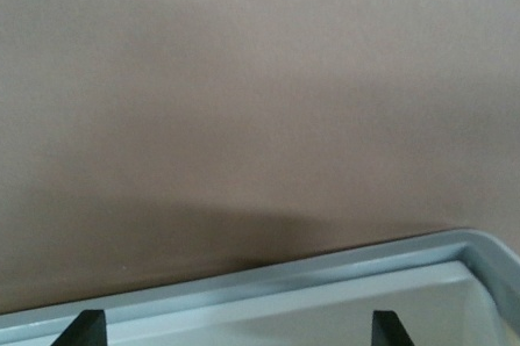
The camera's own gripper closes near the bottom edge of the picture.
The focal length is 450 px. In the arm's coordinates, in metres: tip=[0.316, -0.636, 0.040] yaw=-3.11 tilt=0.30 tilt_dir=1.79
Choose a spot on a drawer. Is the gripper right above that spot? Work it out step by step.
Drawer: pixel (357, 266)
Where the gripper would land: (239, 336)
Gap right in the image ≈ 0.052 m
Gap up in the image ≈ 0.004 m
Image right, in the arm's axes = (cos(yaw), sin(yaw)) = (cos(-3.11), sin(-3.11)) = (-1.000, -0.032)
Image up, in the arm's axes = (-sin(yaw), cos(yaw)) = (0.032, -1.000)
Move = gap right * image right + gap up * image up = 0.052 * (-1.000, -0.032) + 0.004 * (0.032, -1.000) = (-0.052, -0.006) m
Goal = tip + move = (0.316, -0.636) + (-0.052, -0.006) = (0.264, -0.642) m
Distance to move = sqrt((-0.052)^2 + (-0.006)^2) = 0.052 m
Lined up (within 0.02 m)? 0.052 >= 0.02, so no
